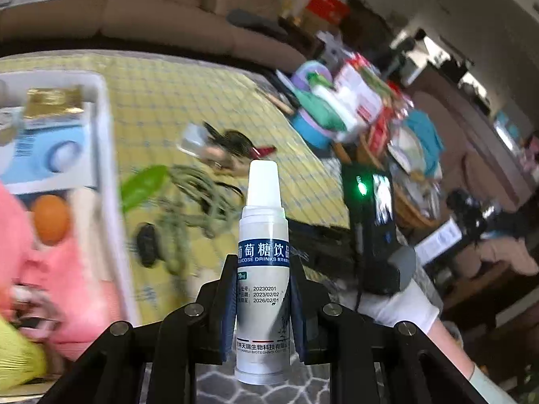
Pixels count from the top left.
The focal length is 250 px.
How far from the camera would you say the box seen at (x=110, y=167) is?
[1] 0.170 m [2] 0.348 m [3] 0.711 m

1

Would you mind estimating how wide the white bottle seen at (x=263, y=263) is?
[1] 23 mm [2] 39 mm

1

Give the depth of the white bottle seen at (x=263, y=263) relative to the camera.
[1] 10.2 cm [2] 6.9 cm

1

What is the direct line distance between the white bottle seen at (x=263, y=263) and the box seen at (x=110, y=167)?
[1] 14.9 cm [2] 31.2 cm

1

